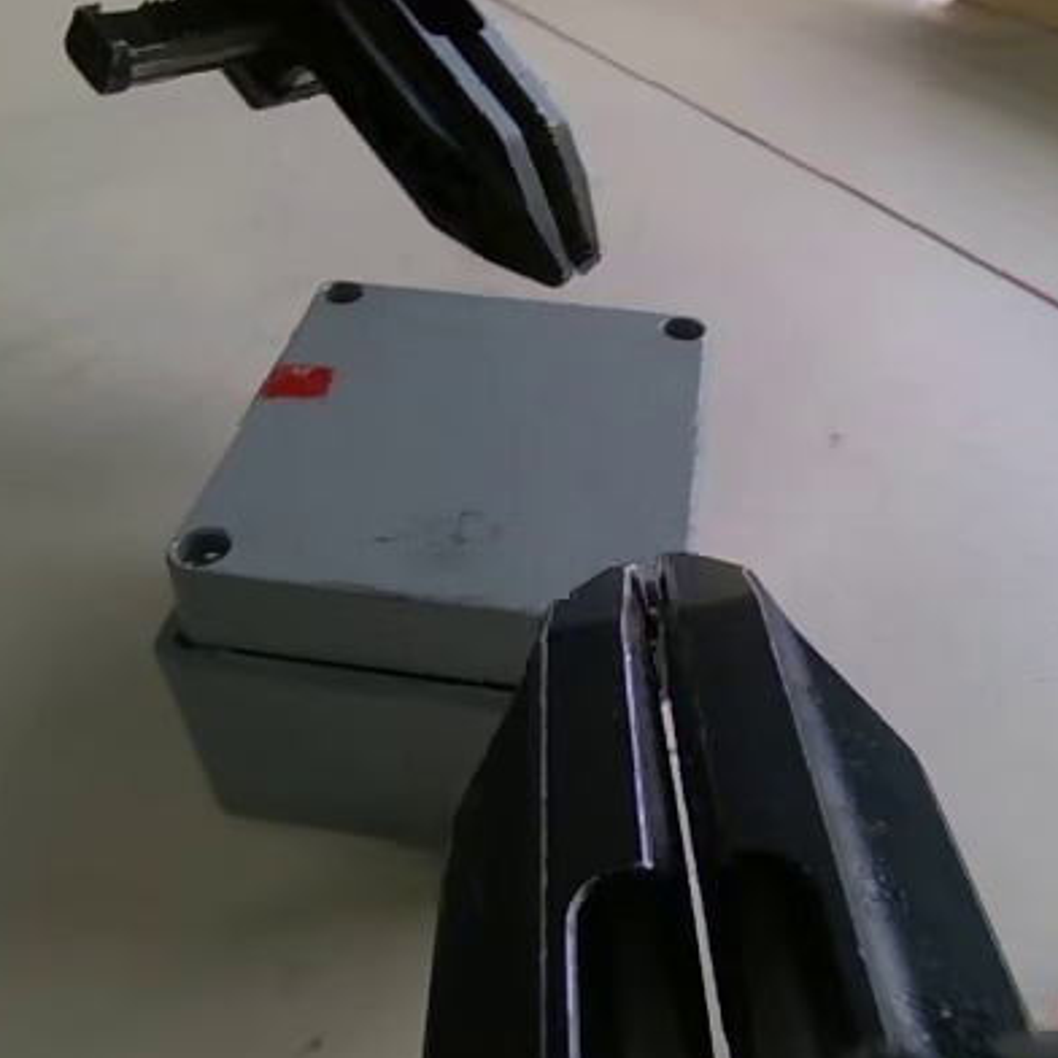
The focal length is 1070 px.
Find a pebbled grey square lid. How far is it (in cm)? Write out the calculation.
Position in the image: (446, 460)
Endpoints: (220, 464), (690, 509)
Size in the image = √((690 − 220)² + (509 − 464)²) = 472 px
Actual size ≈ 6.8 cm
Depth = focal length × actual size / size in the image = 1070 × 6.8 / 472 = 15.4 cm
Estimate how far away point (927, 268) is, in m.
0.300
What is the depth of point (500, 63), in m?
0.184
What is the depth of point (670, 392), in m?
0.167
